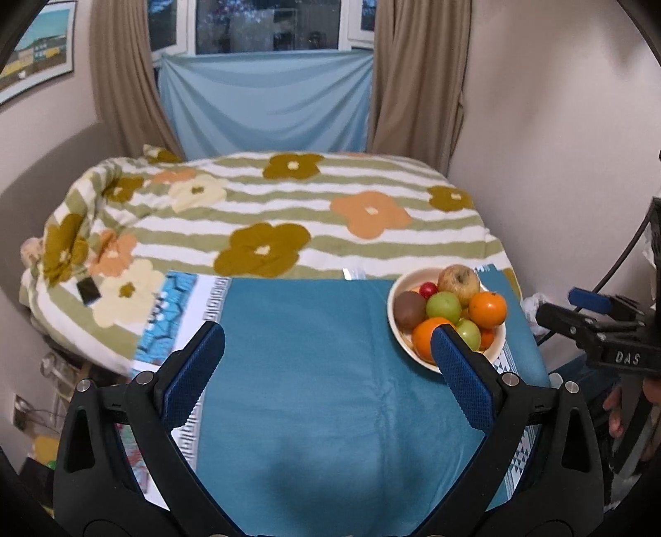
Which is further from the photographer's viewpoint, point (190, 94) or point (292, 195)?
point (190, 94)

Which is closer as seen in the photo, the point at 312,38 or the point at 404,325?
the point at 404,325

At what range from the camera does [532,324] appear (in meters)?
0.659

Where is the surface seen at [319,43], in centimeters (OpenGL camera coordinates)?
(-5.8, 118.0, -108.3)

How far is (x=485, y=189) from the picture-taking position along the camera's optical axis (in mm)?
1068

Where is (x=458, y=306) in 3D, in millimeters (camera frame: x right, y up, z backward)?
(177, -74, -312)

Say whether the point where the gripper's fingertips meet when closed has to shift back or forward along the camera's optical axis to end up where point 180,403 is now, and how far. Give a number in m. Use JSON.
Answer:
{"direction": "back", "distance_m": 0.067}

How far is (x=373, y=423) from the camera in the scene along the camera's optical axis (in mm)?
251

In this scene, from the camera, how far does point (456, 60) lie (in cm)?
98.3

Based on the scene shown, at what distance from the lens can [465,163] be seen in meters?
1.213

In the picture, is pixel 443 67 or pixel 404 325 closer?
pixel 404 325

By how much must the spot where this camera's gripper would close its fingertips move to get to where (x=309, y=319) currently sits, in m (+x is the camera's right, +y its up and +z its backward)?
(-0.029, -0.063, -0.234)

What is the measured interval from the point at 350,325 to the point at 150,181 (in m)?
1.157

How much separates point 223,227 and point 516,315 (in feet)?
2.792

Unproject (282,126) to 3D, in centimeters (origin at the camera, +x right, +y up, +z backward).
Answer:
(-28.2, 76.3, -138.8)

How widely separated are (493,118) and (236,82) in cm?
138.6

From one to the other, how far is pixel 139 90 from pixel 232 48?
61.2cm

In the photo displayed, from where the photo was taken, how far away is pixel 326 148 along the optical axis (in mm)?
1523

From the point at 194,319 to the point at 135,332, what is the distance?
0.327 m

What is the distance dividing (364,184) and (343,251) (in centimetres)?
40.6

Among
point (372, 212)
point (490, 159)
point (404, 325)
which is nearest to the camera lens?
point (404, 325)

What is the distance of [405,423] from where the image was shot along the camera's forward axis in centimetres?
25.0

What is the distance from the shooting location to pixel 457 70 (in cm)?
101.4

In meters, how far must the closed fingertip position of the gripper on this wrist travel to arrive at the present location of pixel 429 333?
0.194

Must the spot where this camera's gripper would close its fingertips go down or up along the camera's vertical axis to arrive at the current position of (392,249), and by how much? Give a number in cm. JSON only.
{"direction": "up", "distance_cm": 4.4}

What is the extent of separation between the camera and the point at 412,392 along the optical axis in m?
0.281

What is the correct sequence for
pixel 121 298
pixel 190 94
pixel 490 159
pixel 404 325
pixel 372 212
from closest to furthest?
pixel 404 325, pixel 121 298, pixel 372 212, pixel 490 159, pixel 190 94
